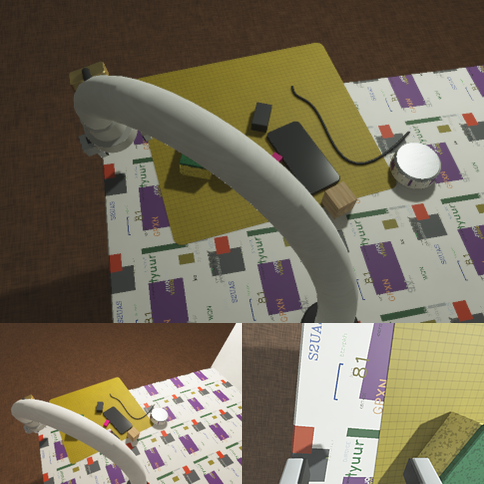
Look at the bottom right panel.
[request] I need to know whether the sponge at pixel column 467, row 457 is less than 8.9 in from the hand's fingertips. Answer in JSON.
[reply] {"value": true}
